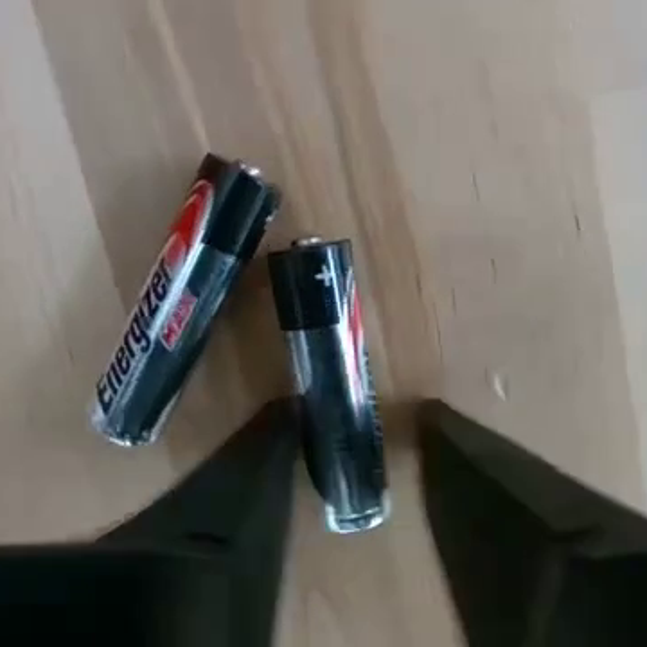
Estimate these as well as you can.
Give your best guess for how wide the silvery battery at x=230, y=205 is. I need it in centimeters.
1.1 cm
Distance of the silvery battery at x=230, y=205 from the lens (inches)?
3.3 in
